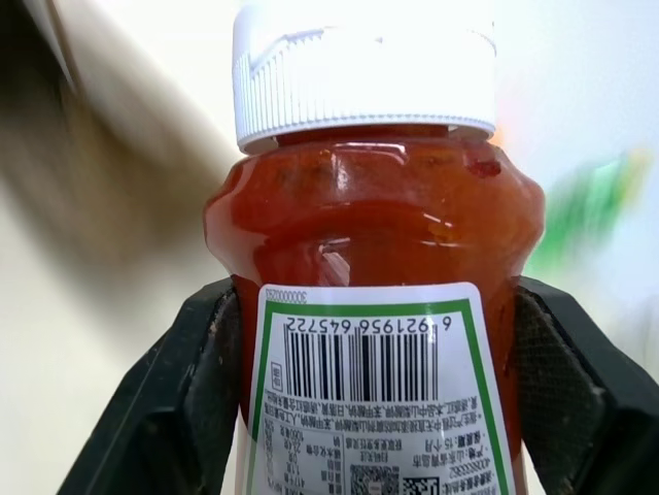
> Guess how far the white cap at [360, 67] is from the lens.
About 2.4 inches.
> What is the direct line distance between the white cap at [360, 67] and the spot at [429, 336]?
About 1.7 inches.
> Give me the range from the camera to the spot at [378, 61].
About 2.4 inches.
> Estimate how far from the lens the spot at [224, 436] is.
About 2.9 inches.
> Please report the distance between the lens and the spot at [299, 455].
About 2.6 inches.
